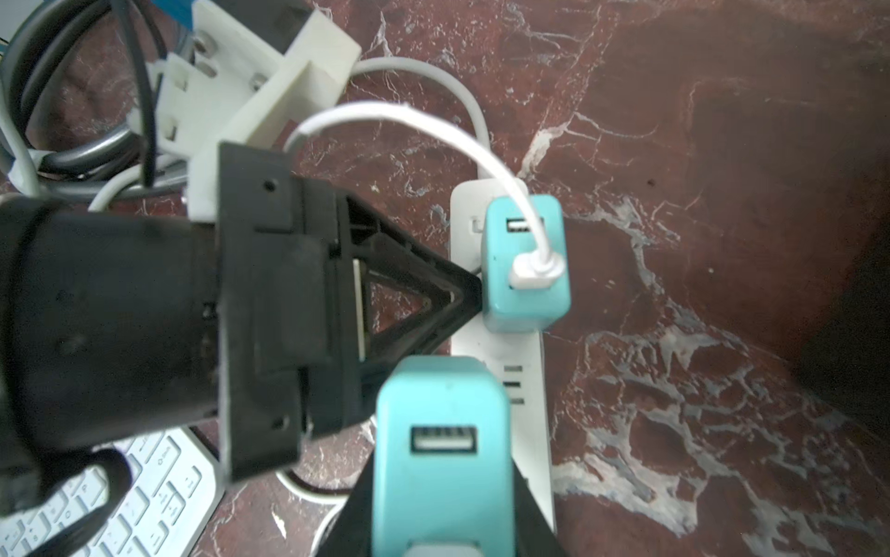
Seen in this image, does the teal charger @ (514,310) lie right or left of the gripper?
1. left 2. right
2.
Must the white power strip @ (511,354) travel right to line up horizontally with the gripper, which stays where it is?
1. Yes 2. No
2.
